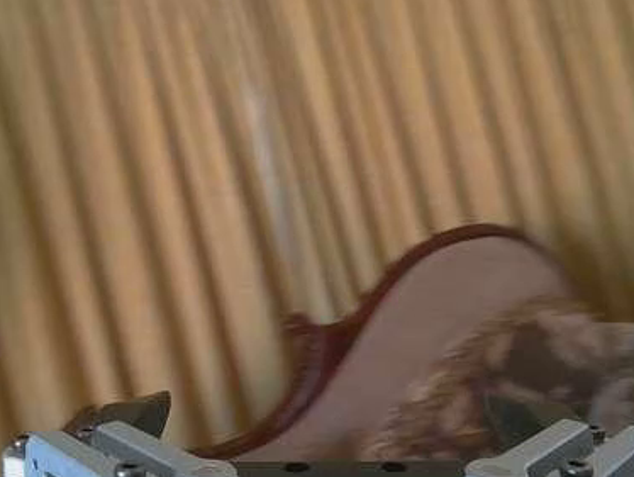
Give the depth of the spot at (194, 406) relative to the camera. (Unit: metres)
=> Approx. 2.174 metres.
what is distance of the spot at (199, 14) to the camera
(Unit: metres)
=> Approx. 2.302 metres.
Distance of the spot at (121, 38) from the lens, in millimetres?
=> Approx. 2231 millimetres.
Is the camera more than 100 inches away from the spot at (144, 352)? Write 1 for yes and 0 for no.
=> 0
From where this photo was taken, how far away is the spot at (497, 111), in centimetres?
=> Approx. 259.7 centimetres.
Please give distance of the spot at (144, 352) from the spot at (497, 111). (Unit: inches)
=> Approx. 62.3 inches.
